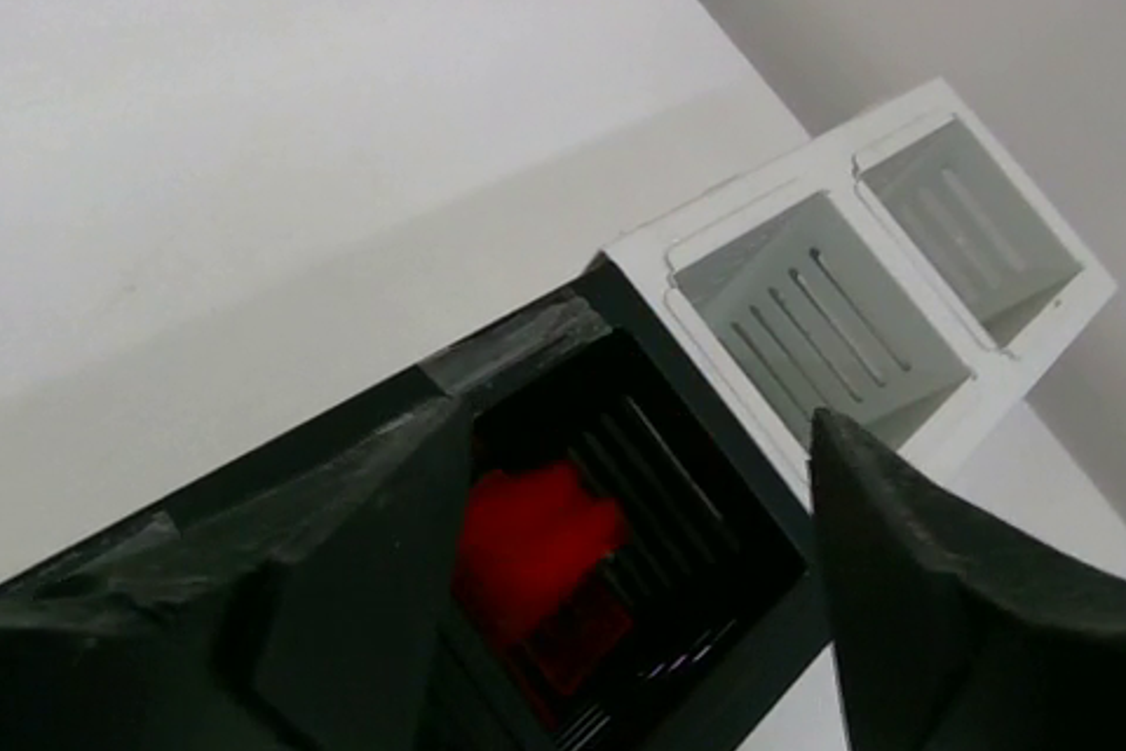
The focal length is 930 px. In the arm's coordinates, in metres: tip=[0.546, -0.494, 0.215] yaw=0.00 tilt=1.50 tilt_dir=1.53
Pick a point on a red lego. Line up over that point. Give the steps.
Red lego: pixel (536, 545)
Where the gripper would land: (374, 685)
Error right in the picture ≈ 0.024 m
Error up in the picture ≈ 0.025 m
Picture right, in the arm's axes = (cos(yaw), sin(yaw)) = (cos(0.00), sin(0.00)) = (1.000, 0.000)
Picture up, in the arm's axes = (-sin(yaw), cos(yaw)) = (0.000, 1.000)
Move = error right × picture right + error up × picture up = 0.024 × (1.000, 0.000) + 0.025 × (0.000, 1.000) = (0.024, 0.025) m
Target = tip + move = (0.546, -0.494) + (0.024, 0.025) = (0.570, -0.469) m
Distance to move = √(0.024² + 0.025²) = 0.035 m
Lined up before moving (within 0.02 m)? 0.035 ≥ 0.02, so no
